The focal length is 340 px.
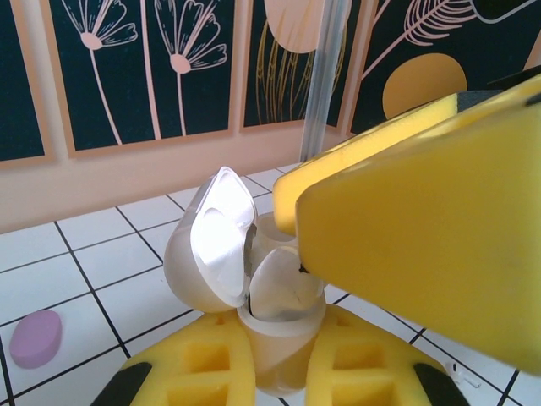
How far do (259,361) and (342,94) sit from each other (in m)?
0.841

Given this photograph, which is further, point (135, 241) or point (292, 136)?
point (292, 136)

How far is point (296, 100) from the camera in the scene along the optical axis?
2.754 ft

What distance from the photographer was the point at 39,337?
34.1cm

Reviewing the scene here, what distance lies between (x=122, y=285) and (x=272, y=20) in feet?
1.930

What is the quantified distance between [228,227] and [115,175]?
579mm

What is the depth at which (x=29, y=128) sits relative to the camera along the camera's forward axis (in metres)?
0.486

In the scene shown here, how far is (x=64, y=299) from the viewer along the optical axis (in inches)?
16.21

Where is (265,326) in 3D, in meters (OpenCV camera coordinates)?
(-0.001, 0.027, 0.074)

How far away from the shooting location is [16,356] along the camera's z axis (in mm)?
322

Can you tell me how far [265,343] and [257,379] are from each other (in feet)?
0.046

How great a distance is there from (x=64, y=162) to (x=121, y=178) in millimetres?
98

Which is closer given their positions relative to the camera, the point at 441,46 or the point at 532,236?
the point at 532,236

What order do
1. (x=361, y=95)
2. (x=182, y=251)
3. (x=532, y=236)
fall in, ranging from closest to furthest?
(x=532, y=236), (x=182, y=251), (x=361, y=95)

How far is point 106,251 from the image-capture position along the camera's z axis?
0.502 meters

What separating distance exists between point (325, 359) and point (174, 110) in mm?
631

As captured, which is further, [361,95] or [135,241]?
[361,95]

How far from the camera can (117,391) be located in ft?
0.183

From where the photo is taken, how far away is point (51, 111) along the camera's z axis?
1.628 feet

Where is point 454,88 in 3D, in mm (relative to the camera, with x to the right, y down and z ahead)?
(366, -230, 653)

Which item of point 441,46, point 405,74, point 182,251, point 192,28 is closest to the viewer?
point 182,251

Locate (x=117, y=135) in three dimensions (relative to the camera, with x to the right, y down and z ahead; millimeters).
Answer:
(-262, -120, 578)

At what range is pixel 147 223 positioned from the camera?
0.577m
